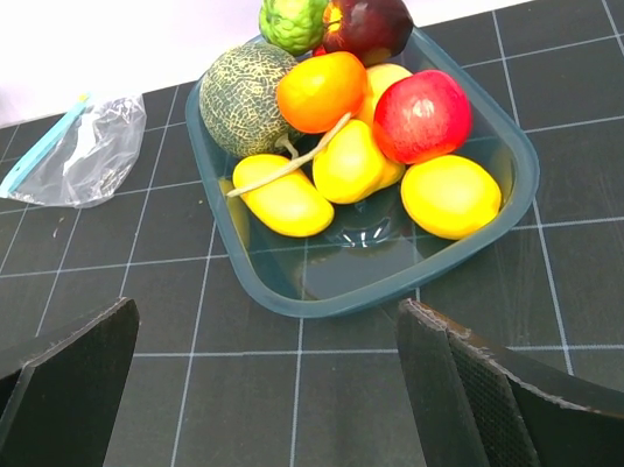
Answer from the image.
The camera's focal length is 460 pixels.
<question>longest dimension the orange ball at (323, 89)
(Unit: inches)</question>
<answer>It's 3.2 inches long.</answer>
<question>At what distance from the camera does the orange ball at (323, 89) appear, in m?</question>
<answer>The camera is 0.383 meters from the orange ball at (323, 89).</answer>
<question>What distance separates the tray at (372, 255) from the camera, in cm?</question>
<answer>Estimated at 42.8 centimeters.</answer>
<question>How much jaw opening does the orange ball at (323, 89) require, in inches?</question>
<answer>That'd be about 2.2 inches.</answer>
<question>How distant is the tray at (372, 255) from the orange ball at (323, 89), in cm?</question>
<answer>They're about 15.6 centimeters apart.</answer>
